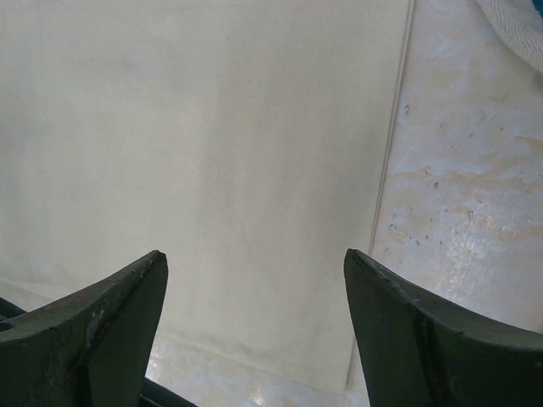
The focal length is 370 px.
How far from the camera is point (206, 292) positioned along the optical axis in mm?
320

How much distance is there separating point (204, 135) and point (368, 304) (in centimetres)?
22.3

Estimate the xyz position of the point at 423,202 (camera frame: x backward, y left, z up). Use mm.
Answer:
(-260, -107, 1)

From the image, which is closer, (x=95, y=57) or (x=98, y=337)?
(x=98, y=337)

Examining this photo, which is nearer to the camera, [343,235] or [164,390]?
[343,235]

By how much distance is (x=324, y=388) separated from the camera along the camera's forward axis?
0.979 feet

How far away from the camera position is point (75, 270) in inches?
14.35

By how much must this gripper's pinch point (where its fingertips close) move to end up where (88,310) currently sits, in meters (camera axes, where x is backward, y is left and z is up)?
(0.066, 0.035, -0.003)

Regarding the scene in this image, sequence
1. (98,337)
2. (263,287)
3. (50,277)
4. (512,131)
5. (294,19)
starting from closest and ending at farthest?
(98,337), (512,131), (294,19), (263,287), (50,277)

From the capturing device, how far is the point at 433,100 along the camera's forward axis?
25.1cm

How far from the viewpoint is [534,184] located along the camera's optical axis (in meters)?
0.24

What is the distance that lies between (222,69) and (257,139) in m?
0.06

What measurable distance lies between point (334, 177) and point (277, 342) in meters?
0.15

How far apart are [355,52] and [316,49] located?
0.093ft

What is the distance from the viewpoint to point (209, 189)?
30.8 centimetres

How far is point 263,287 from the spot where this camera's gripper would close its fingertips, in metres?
0.16

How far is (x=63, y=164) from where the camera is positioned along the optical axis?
35.1 centimetres

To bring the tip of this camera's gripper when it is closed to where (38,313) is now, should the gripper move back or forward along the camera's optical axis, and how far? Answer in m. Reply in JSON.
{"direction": "back", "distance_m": 0.065}

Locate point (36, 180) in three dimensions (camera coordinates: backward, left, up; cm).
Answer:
(-36.4, 23.7, 2.4)

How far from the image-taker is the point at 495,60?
237 millimetres

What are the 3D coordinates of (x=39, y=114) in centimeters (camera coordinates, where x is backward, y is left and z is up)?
(-35.3, 22.8, 8.8)

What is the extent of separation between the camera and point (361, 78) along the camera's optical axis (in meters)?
0.26

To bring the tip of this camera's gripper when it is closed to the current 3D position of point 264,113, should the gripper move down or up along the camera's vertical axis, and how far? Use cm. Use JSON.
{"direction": "up", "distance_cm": 9.2}

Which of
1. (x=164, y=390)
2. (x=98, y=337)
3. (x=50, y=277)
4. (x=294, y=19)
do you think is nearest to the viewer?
(x=98, y=337)

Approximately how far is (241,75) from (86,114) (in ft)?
0.52

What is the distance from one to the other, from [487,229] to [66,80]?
375 mm

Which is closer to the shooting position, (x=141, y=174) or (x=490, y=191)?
(x=490, y=191)
